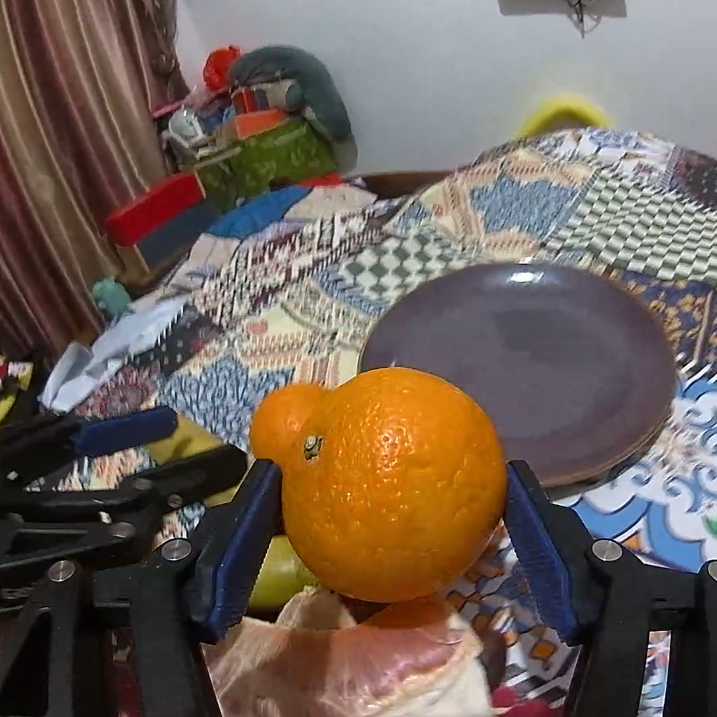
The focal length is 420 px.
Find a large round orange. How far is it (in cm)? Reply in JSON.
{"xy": [393, 489], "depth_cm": 8.9}
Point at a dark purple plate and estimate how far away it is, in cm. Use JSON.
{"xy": [569, 365], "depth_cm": 23.9}
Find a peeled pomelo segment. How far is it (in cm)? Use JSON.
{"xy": [393, 687], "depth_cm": 9.4}
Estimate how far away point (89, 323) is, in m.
1.453
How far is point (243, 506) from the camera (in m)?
0.089
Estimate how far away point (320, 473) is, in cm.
9.7
